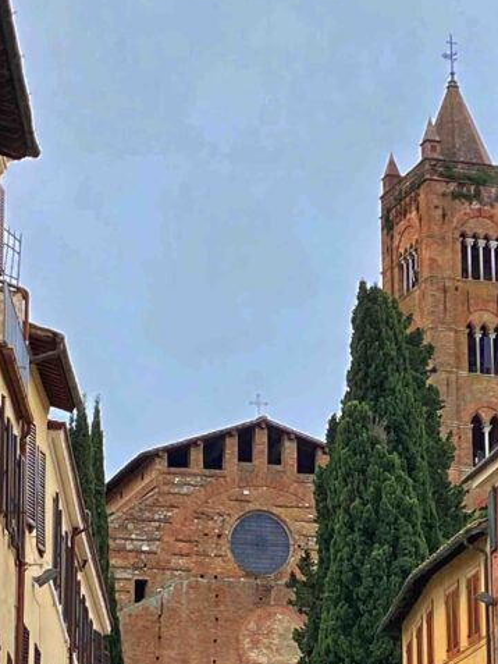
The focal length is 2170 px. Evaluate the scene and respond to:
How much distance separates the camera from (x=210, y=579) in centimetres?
7784

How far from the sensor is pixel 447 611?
48.1 m

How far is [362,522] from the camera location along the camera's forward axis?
187 ft

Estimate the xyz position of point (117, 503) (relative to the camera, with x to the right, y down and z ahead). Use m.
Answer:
(-4.81, 6.26, 79.27)

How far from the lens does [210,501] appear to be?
78342mm

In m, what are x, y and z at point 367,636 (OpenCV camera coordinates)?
(3.07, 7.86, 55.69)

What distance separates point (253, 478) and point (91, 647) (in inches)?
1085

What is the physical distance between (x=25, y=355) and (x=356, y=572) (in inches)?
953

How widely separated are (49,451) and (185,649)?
128 ft

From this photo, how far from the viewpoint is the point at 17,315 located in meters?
33.5

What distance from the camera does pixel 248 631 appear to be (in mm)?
77549

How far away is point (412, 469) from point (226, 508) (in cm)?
1996

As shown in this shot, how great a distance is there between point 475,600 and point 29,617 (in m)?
13.1

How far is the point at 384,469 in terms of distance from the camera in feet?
189

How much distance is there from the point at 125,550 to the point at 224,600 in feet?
13.1

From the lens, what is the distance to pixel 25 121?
26.4m

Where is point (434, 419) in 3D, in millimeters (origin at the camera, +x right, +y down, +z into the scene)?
(5425, 2558, 63268)

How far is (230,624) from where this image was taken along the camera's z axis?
77.5 meters
